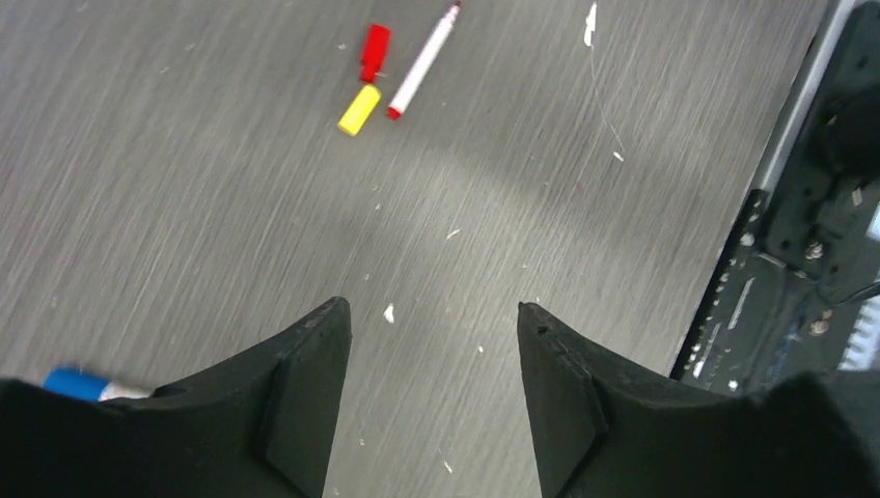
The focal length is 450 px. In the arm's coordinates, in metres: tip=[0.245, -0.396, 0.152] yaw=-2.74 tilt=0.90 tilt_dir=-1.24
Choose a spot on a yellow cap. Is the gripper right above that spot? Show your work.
Yellow cap: pixel (364, 103)
Where the gripper would land: (417, 286)
Gap right in the picture ~ -0.033 m
Gap up in the picture ~ 0.112 m
Picture right, in the arm's axes = (cos(yaw), sin(yaw)) = (cos(-2.74), sin(-2.74)) = (-0.920, -0.391)
Picture up, in the arm's axes = (-sin(yaw), cos(yaw)) = (0.391, -0.920)
Move = gap right * picture right + gap up * picture up = -0.033 * (-0.920, -0.391) + 0.112 * (0.391, -0.920) = (0.074, -0.090) m
New position = tip + move = (0.245, -0.396) + (0.074, -0.090) = (0.319, -0.486) m
Length of the move = sqrt(0.074**2 + (-0.090)**2) = 0.117 m
Lined up (within 0.02 m)? 0.117 >= 0.02, so no
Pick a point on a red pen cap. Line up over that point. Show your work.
Red pen cap: pixel (380, 33)
Where the gripper would land: (417, 286)
Gap right in the picture ~ -0.023 m
Gap up in the picture ~ 0.154 m
Picture right, in the arm's axes = (cos(yaw), sin(yaw)) = (cos(-2.74), sin(-2.74)) = (-0.920, -0.391)
Picture up, in the arm's axes = (-sin(yaw), cos(yaw)) = (0.391, -0.920)
Move = gap right * picture right + gap up * picture up = -0.023 * (-0.920, -0.391) + 0.154 * (0.391, -0.920) = (0.081, -0.133) m
New position = tip + move = (0.245, -0.396) + (0.081, -0.133) = (0.326, -0.529) m
Length of the move = sqrt(0.081**2 + (-0.133)**2) = 0.156 m
Lined up before moving (within 0.02 m)? 0.156 >= 0.02, so no
